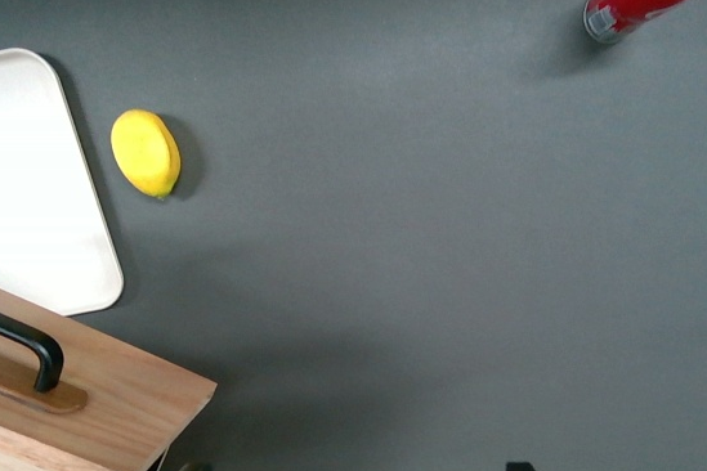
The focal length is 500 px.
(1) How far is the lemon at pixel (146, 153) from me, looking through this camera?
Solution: around 47.6 centimetres
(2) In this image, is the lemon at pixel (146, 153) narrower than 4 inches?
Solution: yes
